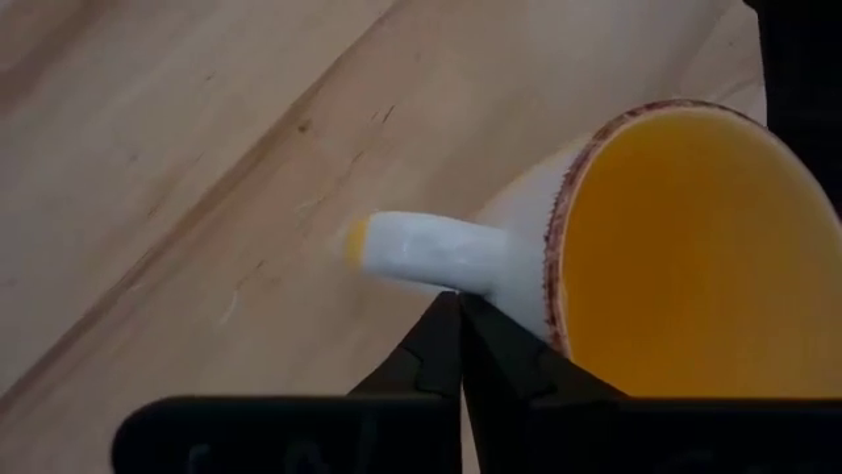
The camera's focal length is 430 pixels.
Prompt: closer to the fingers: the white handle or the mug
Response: the white handle

